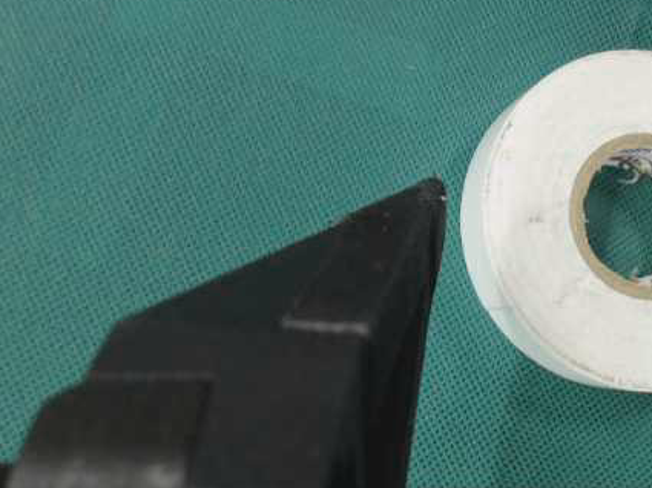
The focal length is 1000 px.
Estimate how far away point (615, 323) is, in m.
0.206
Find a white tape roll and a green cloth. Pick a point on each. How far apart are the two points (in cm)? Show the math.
White tape roll: at (651, 114), depth ≈ 21.6 cm
Green cloth: at (252, 6), depth ≈ 22.1 cm
Offset across the image ≈ 9.1 cm
Depth offset = 22.1 - 21.6 = 0.5 cm
Total distance = sqrt(offset across the image^2 + depth offset^2) = sqrt(9.1^2 + 0.5^2) = 9.1 cm
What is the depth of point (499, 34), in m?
0.234
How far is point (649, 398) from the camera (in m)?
0.226
